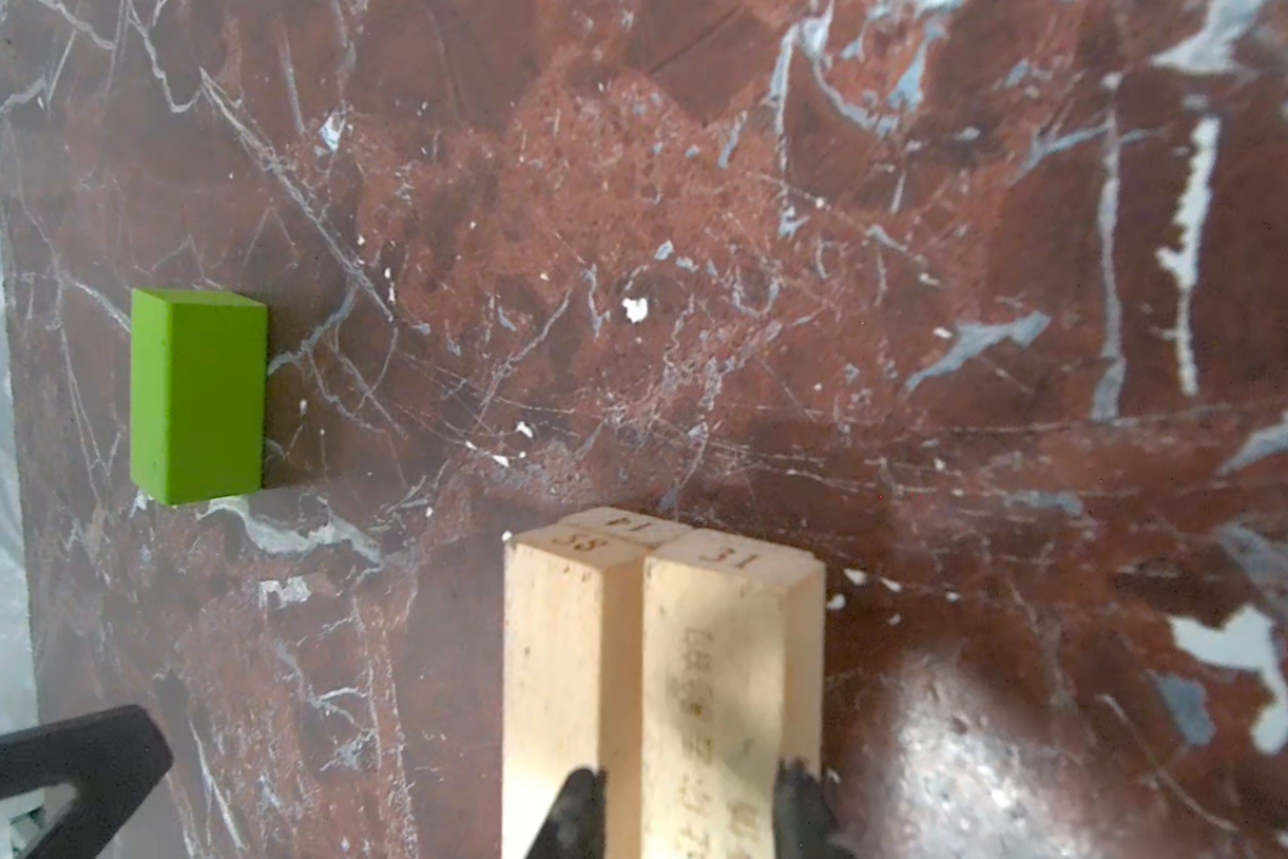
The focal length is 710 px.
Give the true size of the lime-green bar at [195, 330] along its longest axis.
2.5 inches

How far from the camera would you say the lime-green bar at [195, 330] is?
8.7 inches

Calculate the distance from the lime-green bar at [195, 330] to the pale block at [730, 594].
7.9 inches

